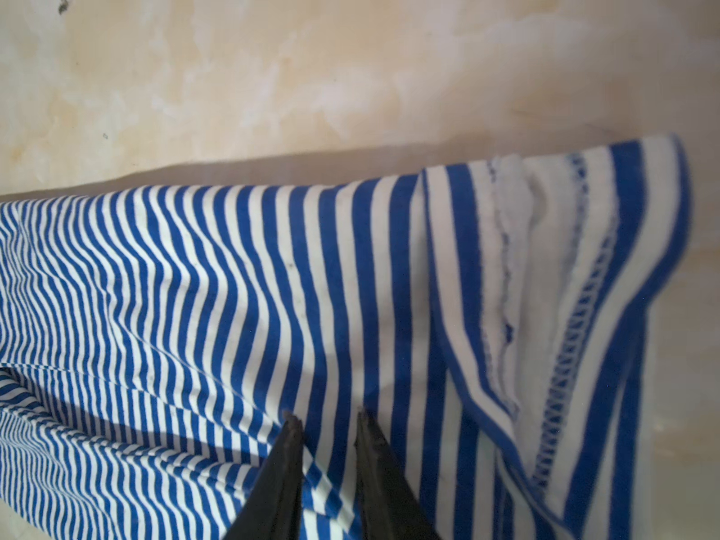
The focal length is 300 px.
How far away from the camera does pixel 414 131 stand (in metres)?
0.08

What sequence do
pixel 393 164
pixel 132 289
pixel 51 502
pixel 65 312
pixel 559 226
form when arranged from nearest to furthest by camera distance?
pixel 559 226 → pixel 393 164 → pixel 132 289 → pixel 65 312 → pixel 51 502

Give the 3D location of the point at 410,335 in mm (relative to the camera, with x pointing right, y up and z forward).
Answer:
(13, -16, 82)

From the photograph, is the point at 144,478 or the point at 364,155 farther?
the point at 144,478

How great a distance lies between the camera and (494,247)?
0.07 m

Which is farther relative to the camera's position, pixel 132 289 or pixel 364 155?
pixel 132 289

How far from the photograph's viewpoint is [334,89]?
8.8cm

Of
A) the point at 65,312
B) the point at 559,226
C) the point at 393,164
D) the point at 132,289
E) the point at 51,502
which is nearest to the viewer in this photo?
the point at 559,226

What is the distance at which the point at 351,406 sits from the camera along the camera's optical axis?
9.1 centimetres

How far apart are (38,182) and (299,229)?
175 millimetres

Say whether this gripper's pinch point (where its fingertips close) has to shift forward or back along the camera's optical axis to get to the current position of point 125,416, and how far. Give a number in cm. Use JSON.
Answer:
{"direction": "forward", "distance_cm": 4.2}

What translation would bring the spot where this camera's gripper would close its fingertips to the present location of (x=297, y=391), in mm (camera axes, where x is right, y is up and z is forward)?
(-10, 11, 1)

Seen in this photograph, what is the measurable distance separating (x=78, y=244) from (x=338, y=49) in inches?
5.16

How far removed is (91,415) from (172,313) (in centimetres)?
9.8

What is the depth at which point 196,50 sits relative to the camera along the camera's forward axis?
0.333 ft

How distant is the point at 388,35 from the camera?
8.1cm

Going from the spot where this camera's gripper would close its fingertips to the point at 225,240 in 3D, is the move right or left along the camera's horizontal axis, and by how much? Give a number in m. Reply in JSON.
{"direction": "left", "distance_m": 0.033}

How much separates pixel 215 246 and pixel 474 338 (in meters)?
0.08

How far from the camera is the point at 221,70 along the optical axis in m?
0.10

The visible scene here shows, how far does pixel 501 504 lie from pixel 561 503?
0.01 metres

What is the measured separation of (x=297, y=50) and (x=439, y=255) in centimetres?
7.4

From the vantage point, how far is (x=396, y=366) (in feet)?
0.28

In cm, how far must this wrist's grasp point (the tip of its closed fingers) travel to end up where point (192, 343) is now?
5.7

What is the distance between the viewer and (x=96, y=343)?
0.14 m

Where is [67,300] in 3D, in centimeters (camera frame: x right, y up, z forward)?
(-14.6, -1.4, 13.7)

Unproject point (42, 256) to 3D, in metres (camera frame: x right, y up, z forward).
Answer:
(-0.156, 0.006, 0.133)

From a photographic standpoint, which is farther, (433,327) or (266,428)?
(266,428)
